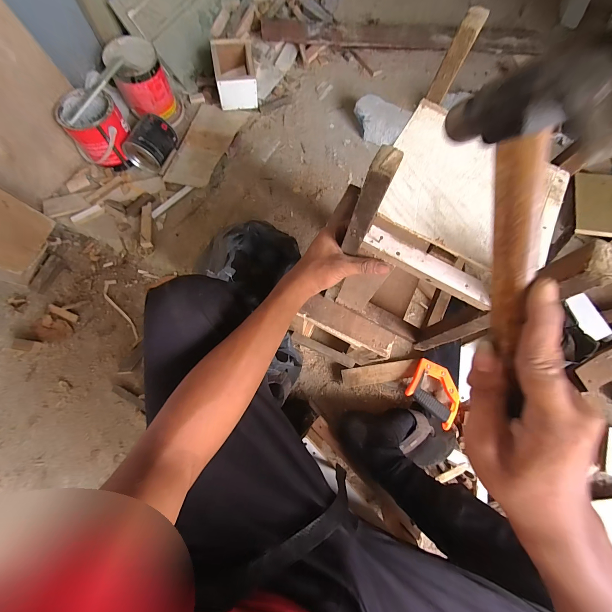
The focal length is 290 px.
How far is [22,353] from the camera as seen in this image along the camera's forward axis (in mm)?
764

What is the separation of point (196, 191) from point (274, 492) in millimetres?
848

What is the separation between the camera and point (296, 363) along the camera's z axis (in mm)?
694

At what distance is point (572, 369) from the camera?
69.9 centimetres

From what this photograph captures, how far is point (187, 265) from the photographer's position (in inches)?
32.12

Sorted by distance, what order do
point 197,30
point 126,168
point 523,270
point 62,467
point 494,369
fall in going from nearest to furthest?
point 523,270, point 494,369, point 62,467, point 126,168, point 197,30

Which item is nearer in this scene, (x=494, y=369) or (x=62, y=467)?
(x=494, y=369)

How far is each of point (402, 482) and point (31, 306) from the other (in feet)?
3.408

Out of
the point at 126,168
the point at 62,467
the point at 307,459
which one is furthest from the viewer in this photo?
the point at 126,168

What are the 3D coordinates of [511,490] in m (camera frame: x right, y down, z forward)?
(0.131, 0.118, 0.184)

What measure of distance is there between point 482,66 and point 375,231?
1.275m

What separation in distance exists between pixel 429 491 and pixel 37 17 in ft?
5.130

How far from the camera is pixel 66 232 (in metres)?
0.864

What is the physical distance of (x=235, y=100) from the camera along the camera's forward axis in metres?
0.946

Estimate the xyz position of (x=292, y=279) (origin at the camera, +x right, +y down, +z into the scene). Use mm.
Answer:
(-17, -35, 376)

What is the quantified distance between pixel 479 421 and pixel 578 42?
1.748 m

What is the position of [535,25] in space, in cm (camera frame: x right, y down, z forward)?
(93.7, -114.7, 117.8)

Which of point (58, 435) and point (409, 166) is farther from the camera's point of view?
point (58, 435)

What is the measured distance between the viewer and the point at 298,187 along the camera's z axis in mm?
903

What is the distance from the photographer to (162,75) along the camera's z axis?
0.896 meters

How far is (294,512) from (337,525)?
0.058m

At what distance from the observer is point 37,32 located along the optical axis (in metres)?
0.849

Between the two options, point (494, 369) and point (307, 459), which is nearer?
point (494, 369)
